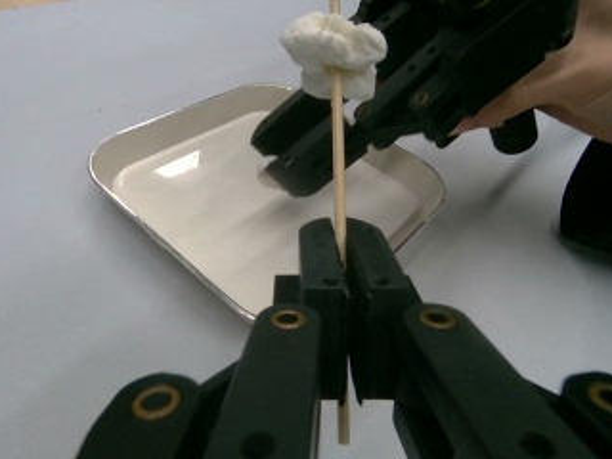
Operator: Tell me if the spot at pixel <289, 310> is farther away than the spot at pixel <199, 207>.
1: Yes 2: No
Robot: 2
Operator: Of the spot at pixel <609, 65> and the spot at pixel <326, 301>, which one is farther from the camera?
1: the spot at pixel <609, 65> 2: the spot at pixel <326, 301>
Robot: 1
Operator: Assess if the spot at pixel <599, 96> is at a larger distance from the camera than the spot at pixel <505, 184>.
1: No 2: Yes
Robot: 1
